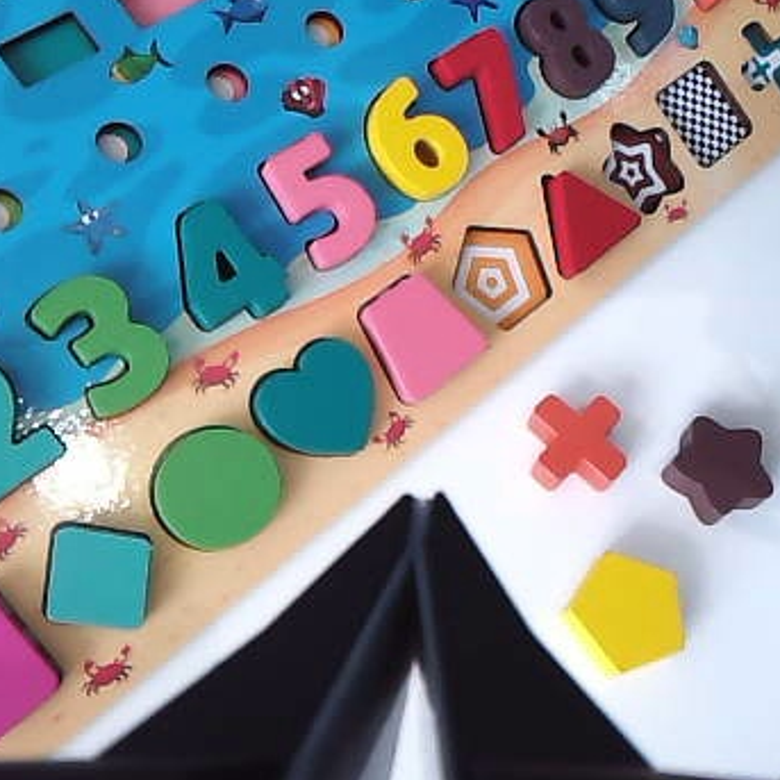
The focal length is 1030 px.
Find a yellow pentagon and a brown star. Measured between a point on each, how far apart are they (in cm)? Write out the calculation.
Yellow pentagon: pixel (624, 612), depth ≈ 30.0 cm
Brown star: pixel (722, 467), depth ≈ 32.5 cm
Difference in the image plane ≈ 5.2 cm
Depth difference = 32.5 - 30.0 = 2.5 cm
Straight-line distance = √(difference in the image plane² + depth difference²) = √(5.2² + 2.5²) = 5.8 cm
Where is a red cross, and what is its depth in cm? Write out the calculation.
Position in the image: (578, 442)
Opposite edges: (540, 442), (617, 442)
Size in pixels = 617 - 540 = 77 px
Real size ≈ 2.4 cm
Distance = focal length · real size / size in pixels = 1030 · 2.4 / 77 = 32.1 cm
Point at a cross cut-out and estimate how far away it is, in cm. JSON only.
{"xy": [776, 60], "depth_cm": 40.9}
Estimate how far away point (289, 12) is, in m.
0.329
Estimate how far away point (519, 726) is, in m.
0.071
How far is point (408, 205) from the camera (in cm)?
33.1
